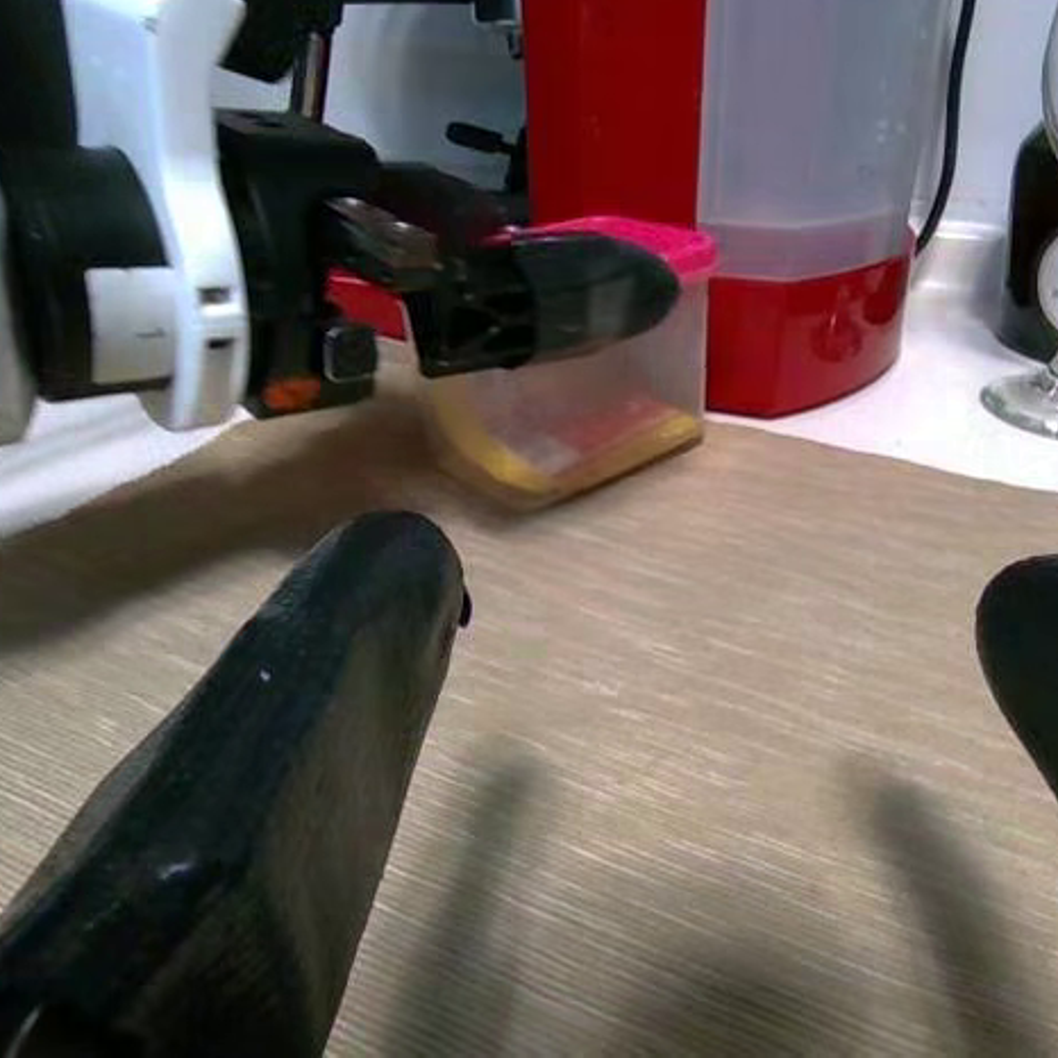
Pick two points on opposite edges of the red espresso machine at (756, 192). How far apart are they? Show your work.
True size ~ 14.6 cm
Edges: (532, 192), (911, 192)
Size in the image = 911 - 532 = 379 px
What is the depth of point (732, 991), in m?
0.142
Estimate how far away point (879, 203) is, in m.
0.343
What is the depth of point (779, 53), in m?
0.301
